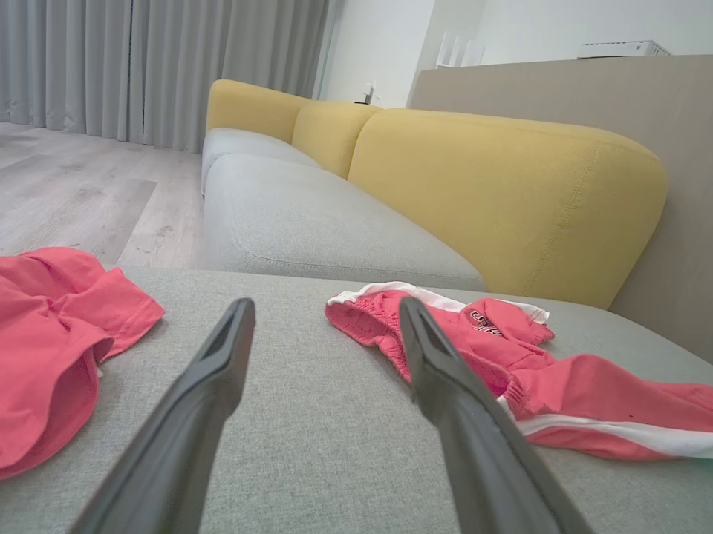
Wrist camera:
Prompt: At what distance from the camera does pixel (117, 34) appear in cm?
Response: 278.9 cm

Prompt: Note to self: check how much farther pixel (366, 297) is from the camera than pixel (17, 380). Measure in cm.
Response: 17.0 cm

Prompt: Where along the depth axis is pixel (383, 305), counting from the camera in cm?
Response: 33.9 cm

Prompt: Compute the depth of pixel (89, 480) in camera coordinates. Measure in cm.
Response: 15.9 cm

